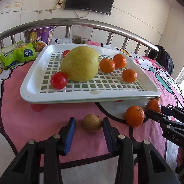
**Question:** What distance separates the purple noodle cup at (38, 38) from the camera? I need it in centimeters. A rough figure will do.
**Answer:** around 22 centimeters

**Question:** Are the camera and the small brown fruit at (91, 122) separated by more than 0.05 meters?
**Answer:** yes

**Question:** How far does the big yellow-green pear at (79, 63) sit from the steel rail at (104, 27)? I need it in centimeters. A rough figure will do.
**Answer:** around 50 centimeters

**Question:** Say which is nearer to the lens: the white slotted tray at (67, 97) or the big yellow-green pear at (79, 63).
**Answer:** the white slotted tray

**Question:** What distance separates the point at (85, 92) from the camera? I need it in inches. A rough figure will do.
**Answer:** around 5 inches

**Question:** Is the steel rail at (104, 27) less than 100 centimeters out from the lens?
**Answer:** yes

